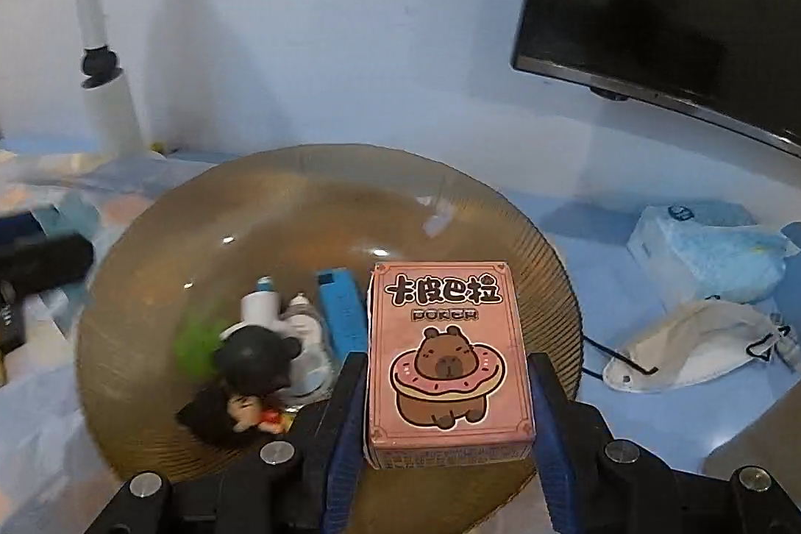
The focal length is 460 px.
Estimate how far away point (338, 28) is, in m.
0.339
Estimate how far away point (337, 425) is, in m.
0.087
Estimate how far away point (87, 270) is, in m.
0.125
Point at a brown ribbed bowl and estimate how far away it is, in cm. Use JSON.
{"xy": [292, 214], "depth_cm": 31.3}
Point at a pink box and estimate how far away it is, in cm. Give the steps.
Location: (447, 363)
Endpoints: (369, 365), (525, 365)
Apparent size = 525 - 369 = 156 px
Real size ~ 4.0 cm
Distance from the camera = focal length * real size / apparent size = 460 * 4.0 / 156 = 11.8 cm
